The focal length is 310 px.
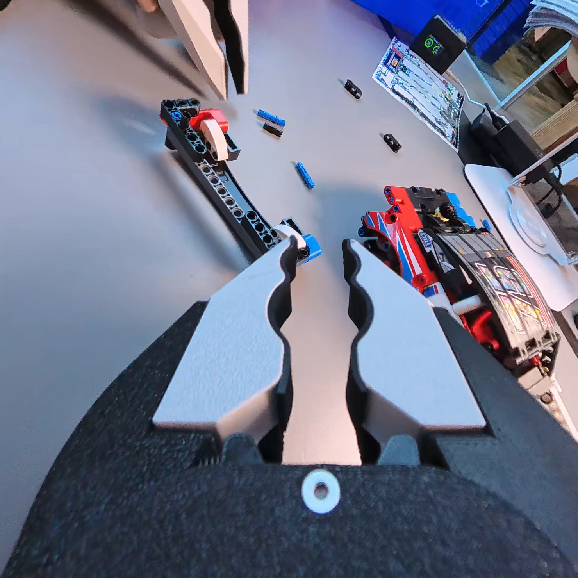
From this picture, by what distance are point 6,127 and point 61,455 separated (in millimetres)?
183

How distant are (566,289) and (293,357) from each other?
1.420 ft

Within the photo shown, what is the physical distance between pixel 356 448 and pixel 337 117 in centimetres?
29.9

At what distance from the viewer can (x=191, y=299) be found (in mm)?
176

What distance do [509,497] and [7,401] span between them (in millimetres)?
162

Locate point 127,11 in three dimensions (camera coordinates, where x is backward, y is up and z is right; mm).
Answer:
(-241, 210, -120)

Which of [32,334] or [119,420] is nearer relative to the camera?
[119,420]

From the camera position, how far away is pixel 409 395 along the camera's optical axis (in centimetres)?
6.7

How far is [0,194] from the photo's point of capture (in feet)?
0.520

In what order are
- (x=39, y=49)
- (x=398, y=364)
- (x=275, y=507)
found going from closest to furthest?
(x=275, y=507) → (x=398, y=364) → (x=39, y=49)

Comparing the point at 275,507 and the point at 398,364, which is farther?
the point at 398,364

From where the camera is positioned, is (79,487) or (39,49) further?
(39,49)

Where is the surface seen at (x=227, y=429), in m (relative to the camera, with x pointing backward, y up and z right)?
(-0.067, -0.028, -0.012)

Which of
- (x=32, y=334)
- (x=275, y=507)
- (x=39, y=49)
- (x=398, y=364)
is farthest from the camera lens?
(x=39, y=49)

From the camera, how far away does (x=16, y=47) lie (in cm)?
19.1

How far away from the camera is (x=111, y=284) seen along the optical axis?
163 millimetres

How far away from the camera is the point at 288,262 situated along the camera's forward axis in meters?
0.120

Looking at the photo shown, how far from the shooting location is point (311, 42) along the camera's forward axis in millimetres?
354

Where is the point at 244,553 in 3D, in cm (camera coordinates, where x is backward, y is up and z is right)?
(-4.6, -3.6, -0.6)

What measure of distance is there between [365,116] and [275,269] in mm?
313

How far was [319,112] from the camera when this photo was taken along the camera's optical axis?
30.3cm

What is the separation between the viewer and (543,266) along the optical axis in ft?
1.269

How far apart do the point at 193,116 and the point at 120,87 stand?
58 millimetres
